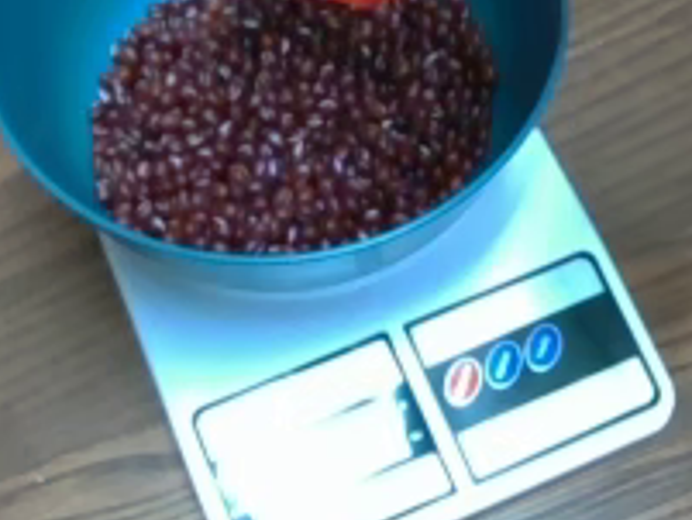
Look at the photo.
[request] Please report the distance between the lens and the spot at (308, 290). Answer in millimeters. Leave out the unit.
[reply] 361
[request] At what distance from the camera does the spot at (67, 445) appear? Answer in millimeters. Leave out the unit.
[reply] 370
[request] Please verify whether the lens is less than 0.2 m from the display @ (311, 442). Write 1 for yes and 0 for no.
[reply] 0
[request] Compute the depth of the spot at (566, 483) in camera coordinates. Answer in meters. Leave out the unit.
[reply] 0.360
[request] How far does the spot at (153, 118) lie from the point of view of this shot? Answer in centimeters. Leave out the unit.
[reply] 35.5
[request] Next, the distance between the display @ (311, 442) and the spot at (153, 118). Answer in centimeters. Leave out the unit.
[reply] 11.3
